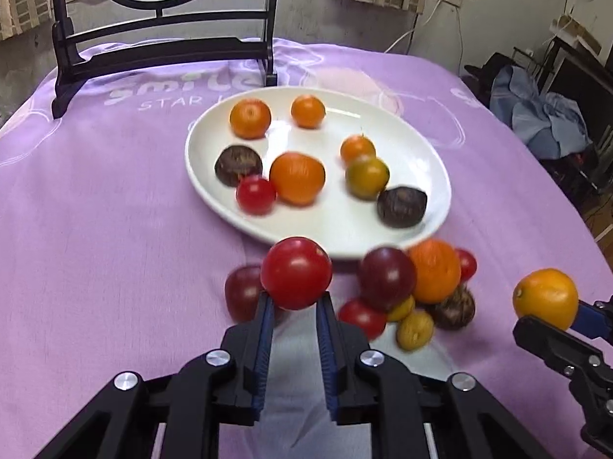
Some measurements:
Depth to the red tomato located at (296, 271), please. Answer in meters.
0.109 m
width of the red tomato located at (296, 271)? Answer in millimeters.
27 mm
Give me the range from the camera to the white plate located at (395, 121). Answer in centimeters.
33.1 cm
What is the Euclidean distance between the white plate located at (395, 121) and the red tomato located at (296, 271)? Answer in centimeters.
29.2 cm
